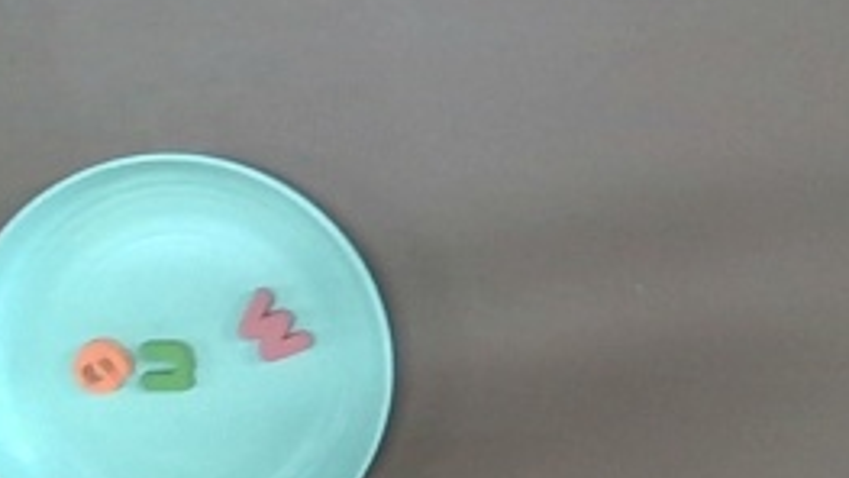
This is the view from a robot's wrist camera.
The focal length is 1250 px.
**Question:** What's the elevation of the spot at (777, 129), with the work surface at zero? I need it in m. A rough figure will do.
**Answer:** Approximately 0.00 metres.

